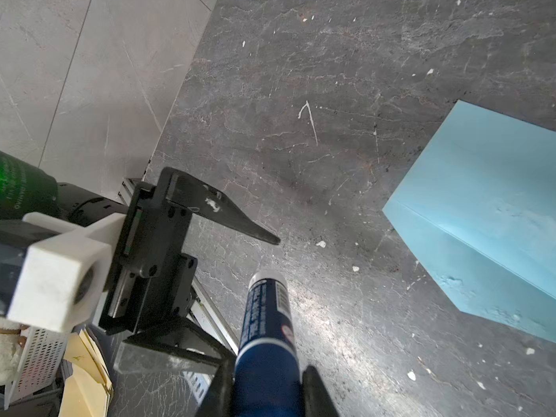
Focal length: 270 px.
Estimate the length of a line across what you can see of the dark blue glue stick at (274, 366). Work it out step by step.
Real size ≈ 2.2 cm
Edges: (235, 366), (298, 366)
Size in pixels = 298 − 235 = 63 px
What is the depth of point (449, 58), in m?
0.280
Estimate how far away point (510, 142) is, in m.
0.242
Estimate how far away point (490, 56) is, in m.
0.259
